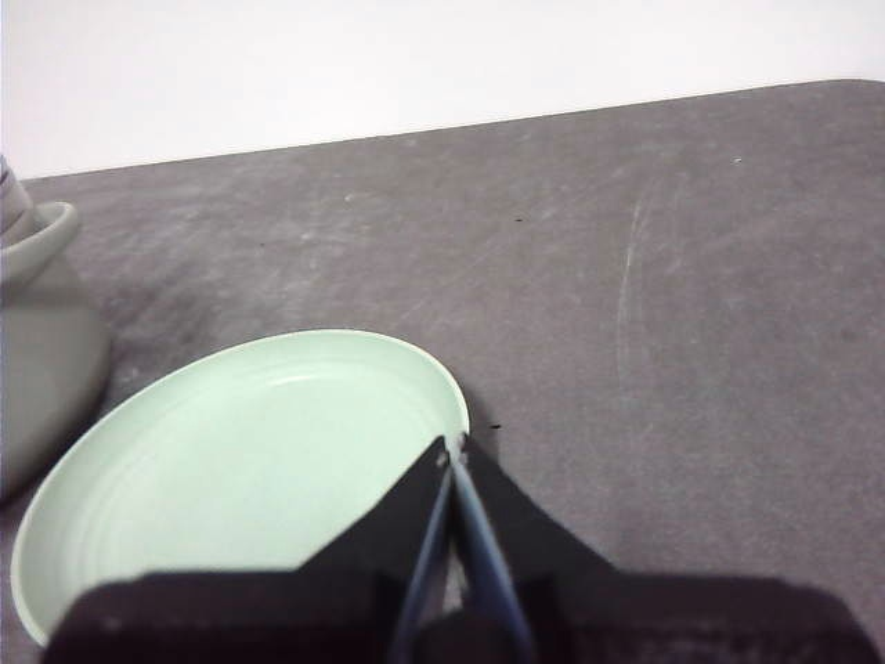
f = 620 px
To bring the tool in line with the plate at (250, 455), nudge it left.
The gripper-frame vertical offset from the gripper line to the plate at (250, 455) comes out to 10.1 centimetres down.
